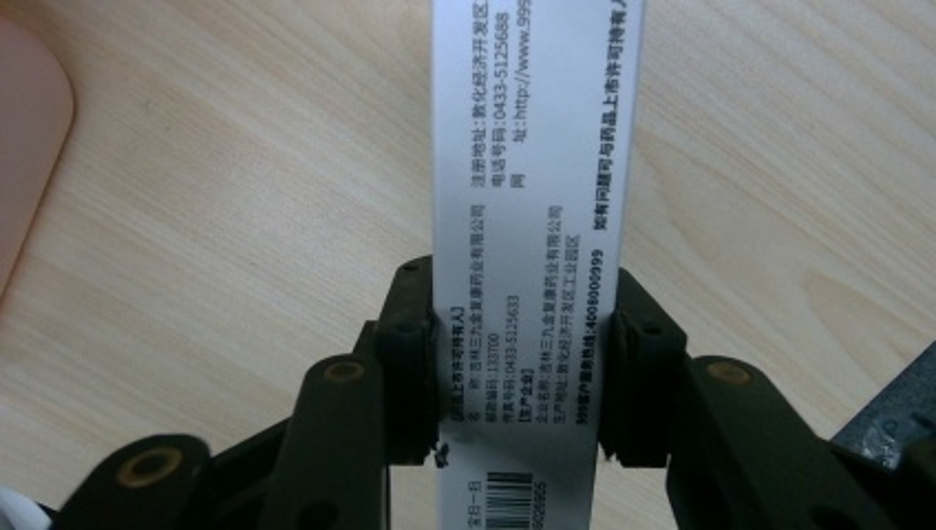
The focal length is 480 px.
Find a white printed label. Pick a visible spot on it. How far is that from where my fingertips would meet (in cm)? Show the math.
Where the fingertips would meet: at (505, 292), depth ≈ 11.2 cm
White printed label: at (535, 58), depth ≈ 5.6 cm
Forward = object depth − fingertip depth = 5.6 − 11.2 = -5.6 cm
Right of the fingertips ≈ -0.1 cm
Down from the fingertips ≈ -3.1 cm
Straight-line distance = √(forward² + right² + down²) = √((-5.6)² + (-0.1)² + (-3.1)²) = 6.4 cm
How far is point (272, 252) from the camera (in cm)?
16.9
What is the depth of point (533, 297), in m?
0.07
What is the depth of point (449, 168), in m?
0.06
